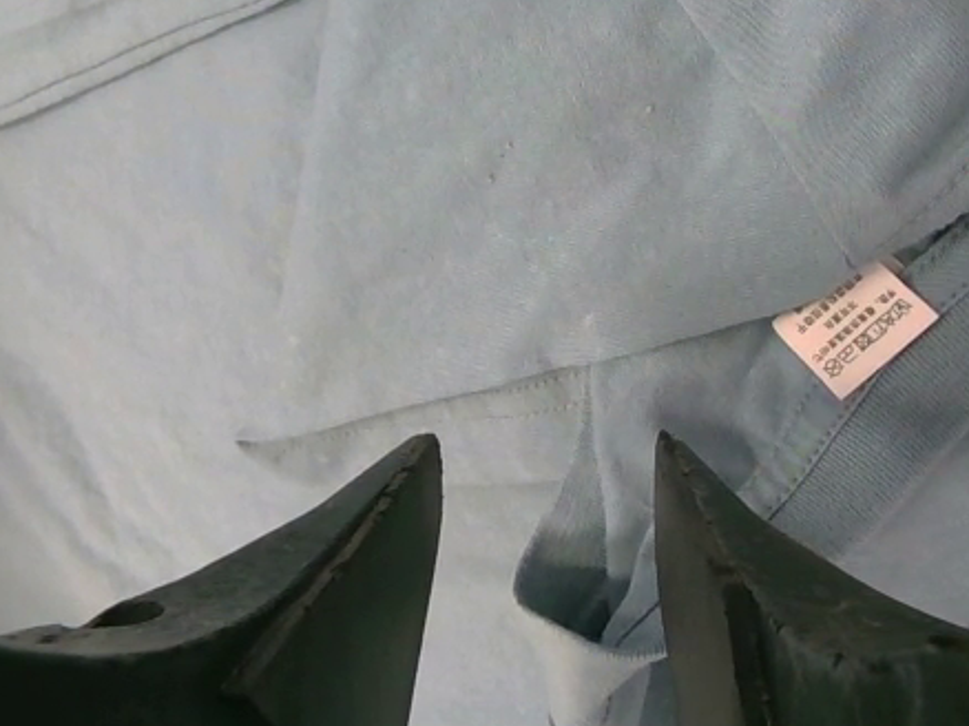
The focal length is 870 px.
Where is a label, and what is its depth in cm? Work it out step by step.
Pixel: (863, 324)
Edge pixels: (805, 363), (902, 282)
Size in pixels = sqrt((902 - 805)^2 + (363 - 282)^2) = 126 px
Actual size: about 2.3 cm
Distance from the camera = focal length * actual size / size in pixels = 870 * 2.3 / 126 = 15.9 cm
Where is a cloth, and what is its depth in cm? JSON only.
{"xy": [284, 151], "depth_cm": 23.1}
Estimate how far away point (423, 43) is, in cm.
17.9
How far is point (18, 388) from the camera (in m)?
0.331
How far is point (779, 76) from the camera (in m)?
0.152
